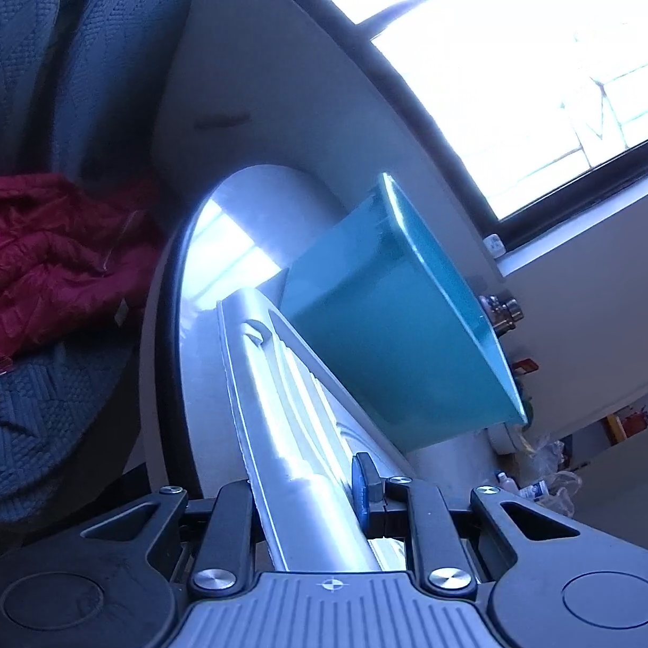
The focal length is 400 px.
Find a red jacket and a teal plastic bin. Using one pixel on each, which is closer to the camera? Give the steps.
Red jacket: at (21, 260), depth ≈ 42.9 cm
Teal plastic bin: at (375, 296), depth ≈ 38.0 cm
Depths: 38.0 < 42.9
Closer to the camera: teal plastic bin
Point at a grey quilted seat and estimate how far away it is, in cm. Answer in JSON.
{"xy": [113, 75], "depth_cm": 50.3}
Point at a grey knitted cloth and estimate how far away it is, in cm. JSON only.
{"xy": [26, 421], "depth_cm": 41.7}
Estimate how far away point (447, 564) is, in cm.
6.5
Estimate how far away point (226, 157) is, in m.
0.871
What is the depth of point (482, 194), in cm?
102.1
